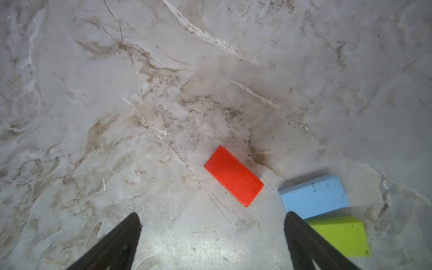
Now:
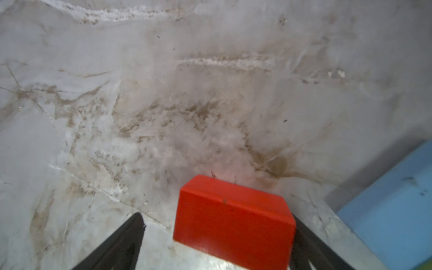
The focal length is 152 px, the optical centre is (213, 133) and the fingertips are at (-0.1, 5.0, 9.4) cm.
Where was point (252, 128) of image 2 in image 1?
[255, 133]
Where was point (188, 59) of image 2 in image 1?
[237, 83]
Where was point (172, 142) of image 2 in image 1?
[209, 121]
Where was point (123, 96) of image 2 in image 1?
[191, 82]
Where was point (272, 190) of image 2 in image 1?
[252, 168]
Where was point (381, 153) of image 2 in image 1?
[308, 172]
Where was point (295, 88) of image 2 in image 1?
[283, 124]
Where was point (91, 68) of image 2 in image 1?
[177, 56]
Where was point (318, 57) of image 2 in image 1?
[299, 115]
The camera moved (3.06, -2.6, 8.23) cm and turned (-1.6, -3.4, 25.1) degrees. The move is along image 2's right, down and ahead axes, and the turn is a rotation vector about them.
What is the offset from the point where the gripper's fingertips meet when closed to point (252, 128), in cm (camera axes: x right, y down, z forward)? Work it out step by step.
In image 1: (255, 133)
Lens distortion: small
With the camera's turn undone = (255, 133) rotated by (1.6, 3.4, -25.1) degrees = (260, 109)
Disparity in y = 109 - 128 = -19 px
Pixels from centre = 109 - 133 = -24 px
Depth = (focal length · move down - pixels from centre · move ahead) / disparity = (152 · (-2.6) - (-24) · 8.23) / (-19) = (-395.2 - (-197.52)) / (-19) = -197.68 / (-19) = 10.4 cm
Right of the camera = (x - centre x) · depth / focal length = (252 - 213) · 10.4 / 152 = 2.7 cm
Down from the camera = (y - centre y) · depth / focal length = (128 - 133) · 10.4 / 152 = -0.3 cm
From the fingertips = (right, down, depth) - fingertips = (2.7, -0.3, 10.4) - (-0.1, 5.0, 9.4) = (2.8, -5.3, 1.0) cm
If I closed now, would that point be between the fingertips? no
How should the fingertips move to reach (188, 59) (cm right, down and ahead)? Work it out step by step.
In image 1: (237, 83)
Lens distortion: small
With the camera's turn undone = (237, 83) rotated by (1.6, 3.4, -25.1) degrees = (221, 70)
Disparity in x = 221 - 188 = 33 px
Pixels from centre = 221 - 213 = 8 px
Depth = (focal length · move right - pixels from centre · move ahead) / disparity = (152 · 3.06 - 8 · 8.23) / 33 = (465.12 - 65.84) / 33 = 399.28 / 33 = 12.1 cm
Right of the camera ≈ -1.9 cm
Down from the camera ≈ -5.6 cm
From the fingertips = (right, down, depth) - fingertips = (-1.9, -5.6, 12.1) - (-0.1, 5.0, 9.4) = (-1.8, -10.6, 2.7) cm
If I closed now, would that point be between the fingertips? no
